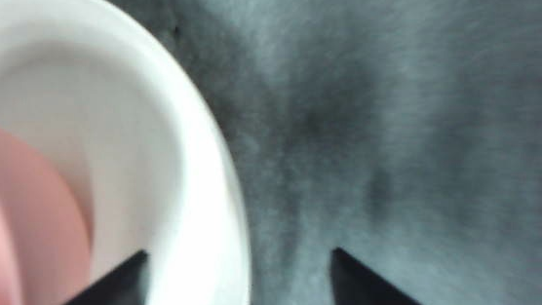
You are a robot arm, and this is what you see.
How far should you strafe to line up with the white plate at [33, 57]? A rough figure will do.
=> 9 centimeters to the left.
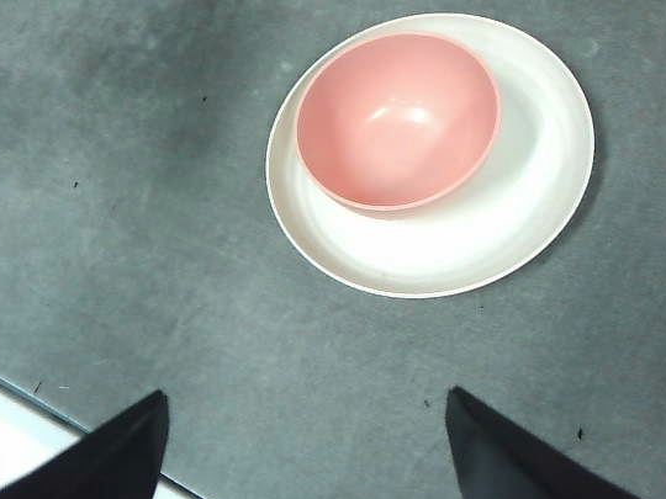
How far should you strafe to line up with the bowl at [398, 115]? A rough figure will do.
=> 7 centimeters to the right.
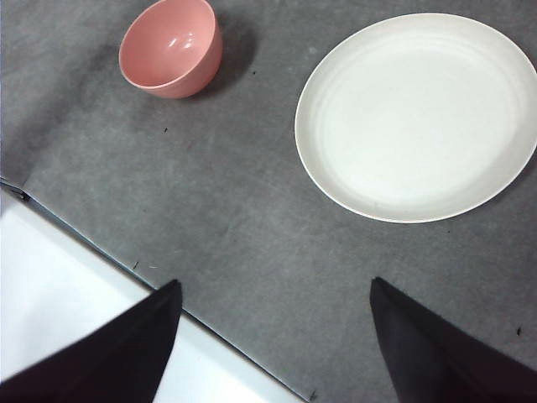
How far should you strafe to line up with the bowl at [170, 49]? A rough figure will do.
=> 13 centimeters to the left.
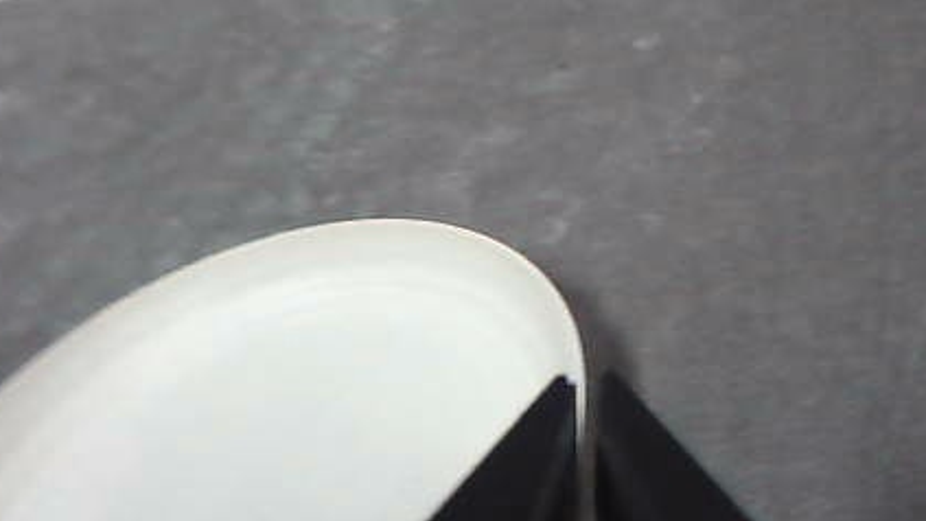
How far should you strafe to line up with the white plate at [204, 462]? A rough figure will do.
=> 12 centimeters to the left.
